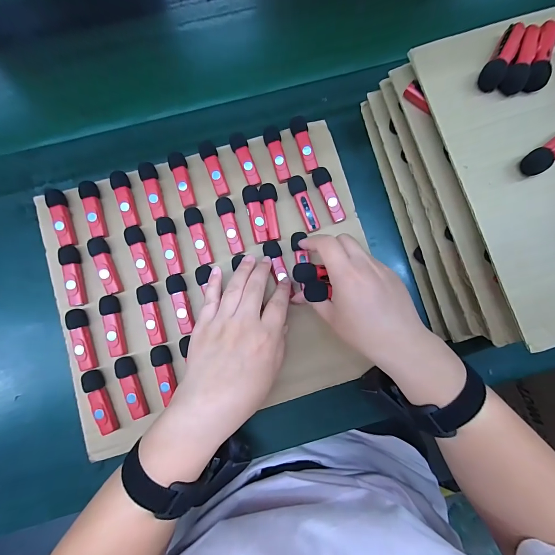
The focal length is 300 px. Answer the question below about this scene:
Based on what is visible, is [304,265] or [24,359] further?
[24,359]

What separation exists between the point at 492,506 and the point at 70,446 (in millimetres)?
400

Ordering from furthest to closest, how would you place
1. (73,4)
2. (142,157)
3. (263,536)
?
(73,4), (142,157), (263,536)

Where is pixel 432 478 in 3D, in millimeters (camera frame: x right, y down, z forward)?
(202, 262, 397)

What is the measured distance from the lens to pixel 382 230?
0.362m

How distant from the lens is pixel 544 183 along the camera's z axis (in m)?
0.275

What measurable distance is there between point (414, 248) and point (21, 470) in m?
0.482

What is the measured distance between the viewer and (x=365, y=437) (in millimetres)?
406

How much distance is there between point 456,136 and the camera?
276 millimetres

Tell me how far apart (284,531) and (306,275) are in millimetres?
204

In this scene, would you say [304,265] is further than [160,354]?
No

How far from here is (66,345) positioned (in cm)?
33.3

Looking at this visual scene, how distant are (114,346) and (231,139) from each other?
261 mm

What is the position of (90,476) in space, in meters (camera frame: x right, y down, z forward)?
(-0.193, 0.205, 0.315)

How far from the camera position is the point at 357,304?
256 mm

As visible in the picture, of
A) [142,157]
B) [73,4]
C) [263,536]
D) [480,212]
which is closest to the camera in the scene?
[263,536]

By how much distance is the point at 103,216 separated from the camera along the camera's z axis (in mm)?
345

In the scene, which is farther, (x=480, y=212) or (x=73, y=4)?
(x=73, y=4)

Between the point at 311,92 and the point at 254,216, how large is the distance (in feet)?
0.581

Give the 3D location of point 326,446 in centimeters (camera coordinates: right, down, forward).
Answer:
(5.8, 20.1, 36.2)

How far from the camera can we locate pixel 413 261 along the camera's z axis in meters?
0.351

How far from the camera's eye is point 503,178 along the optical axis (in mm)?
276

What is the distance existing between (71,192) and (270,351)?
0.295 m
